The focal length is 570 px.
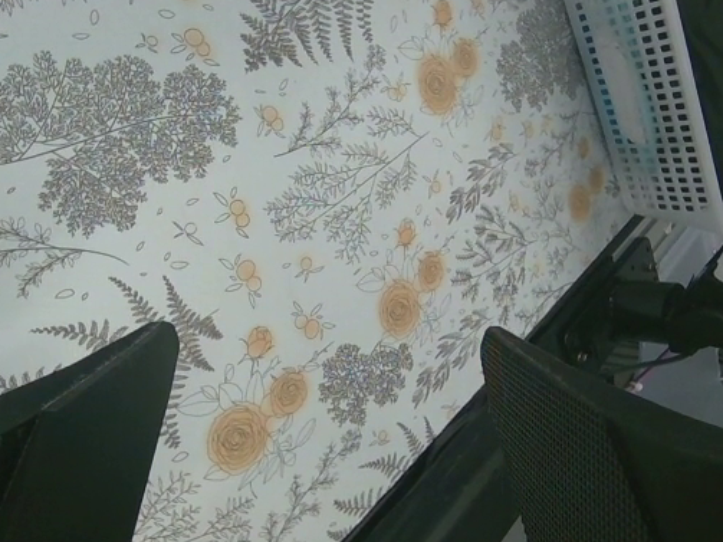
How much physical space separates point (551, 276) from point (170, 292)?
367 millimetres

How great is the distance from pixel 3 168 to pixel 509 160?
15.04 inches

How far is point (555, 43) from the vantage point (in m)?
0.529

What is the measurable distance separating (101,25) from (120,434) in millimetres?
237

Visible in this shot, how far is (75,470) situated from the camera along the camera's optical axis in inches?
3.59

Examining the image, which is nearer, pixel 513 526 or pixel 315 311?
pixel 315 311

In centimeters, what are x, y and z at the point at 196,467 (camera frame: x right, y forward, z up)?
(-9.3, 31.1, -11.0)

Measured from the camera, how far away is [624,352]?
0.621 meters

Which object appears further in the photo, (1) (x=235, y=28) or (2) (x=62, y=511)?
(1) (x=235, y=28)

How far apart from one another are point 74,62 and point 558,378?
265mm

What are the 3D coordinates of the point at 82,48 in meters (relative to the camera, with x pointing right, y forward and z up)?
(-0.136, 0.265, 0.109)

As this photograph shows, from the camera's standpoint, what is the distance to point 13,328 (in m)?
0.250

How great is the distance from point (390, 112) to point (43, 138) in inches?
8.92

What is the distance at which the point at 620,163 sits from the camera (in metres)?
0.583

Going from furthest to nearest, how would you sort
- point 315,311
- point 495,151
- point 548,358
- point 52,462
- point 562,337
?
1. point 562,337
2. point 495,151
3. point 315,311
4. point 548,358
5. point 52,462

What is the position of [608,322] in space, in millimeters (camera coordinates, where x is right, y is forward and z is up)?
(254, 594, -53)

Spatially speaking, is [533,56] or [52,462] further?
[533,56]

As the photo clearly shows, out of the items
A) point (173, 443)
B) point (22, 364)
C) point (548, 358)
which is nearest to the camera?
point (548, 358)

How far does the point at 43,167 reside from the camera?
256 mm

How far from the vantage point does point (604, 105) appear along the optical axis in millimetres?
559

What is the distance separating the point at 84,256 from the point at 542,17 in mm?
447

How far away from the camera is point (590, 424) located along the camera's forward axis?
89mm

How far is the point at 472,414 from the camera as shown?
1.533ft
